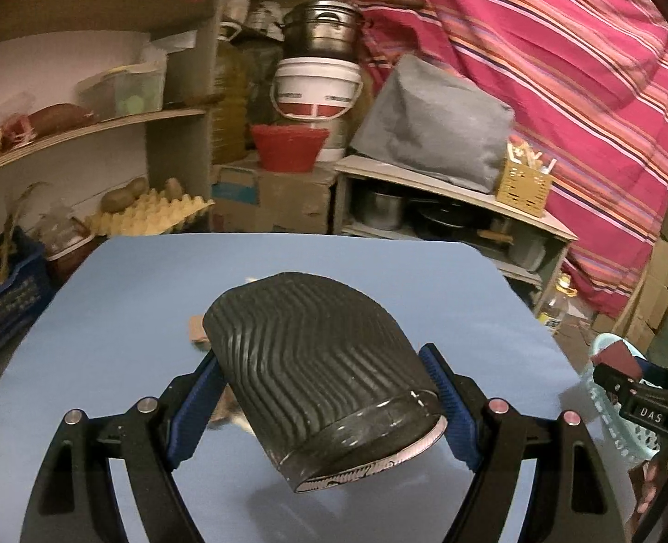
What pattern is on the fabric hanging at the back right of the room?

It has stripes in pink, white and dark colours.

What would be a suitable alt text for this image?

A gripper holding a black, wavy-ridged object over a blue tabletop in a cluttered storage room.

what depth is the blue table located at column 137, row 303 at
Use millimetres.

The scene depth at the blue table located at column 137, row 303 is 291 millimeters.

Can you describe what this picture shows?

Two gripper jaws hold a dark, ridged object with an open end above a light blue surface, with cluttered shelves, stacked buckets and a striped pink cloth behind.

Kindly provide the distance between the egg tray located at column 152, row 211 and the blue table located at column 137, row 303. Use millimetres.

The egg tray located at column 152, row 211 and the blue table located at column 137, row 303 sit about 473 millimeters from each other.

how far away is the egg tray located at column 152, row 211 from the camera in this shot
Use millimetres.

Judging by eye, the egg tray located at column 152, row 211 is 641 millimeters from the camera.

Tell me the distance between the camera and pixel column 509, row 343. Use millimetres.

From where the picture was taken, pixel column 509, row 343 is about 309 millimeters away.

